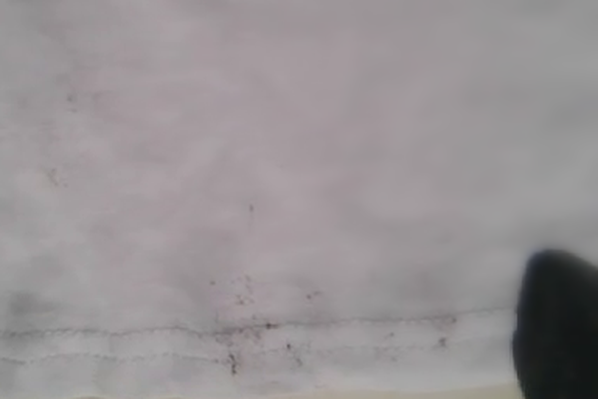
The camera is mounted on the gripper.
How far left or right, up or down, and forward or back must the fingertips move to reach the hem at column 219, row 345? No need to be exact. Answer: Right by 2 millimeters, down by 50 millimeters, forward by 51 millimeters
